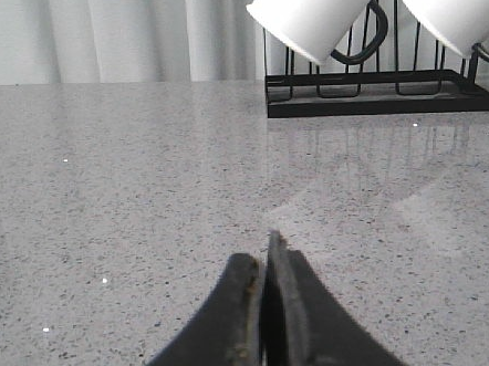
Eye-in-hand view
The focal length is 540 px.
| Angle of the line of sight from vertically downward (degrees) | 66 |
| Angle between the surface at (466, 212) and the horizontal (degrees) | 0 |
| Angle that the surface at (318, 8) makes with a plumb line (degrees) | 4 |
